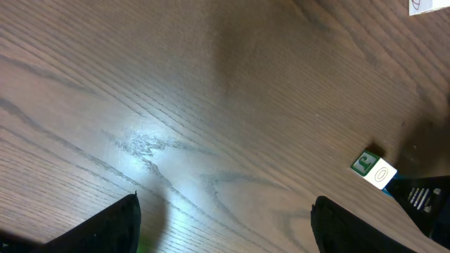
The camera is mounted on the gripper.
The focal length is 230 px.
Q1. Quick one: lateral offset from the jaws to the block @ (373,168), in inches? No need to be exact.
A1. right by 7in

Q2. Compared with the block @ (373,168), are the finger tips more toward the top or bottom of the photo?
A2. bottom

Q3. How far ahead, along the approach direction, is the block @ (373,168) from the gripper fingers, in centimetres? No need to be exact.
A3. 15cm

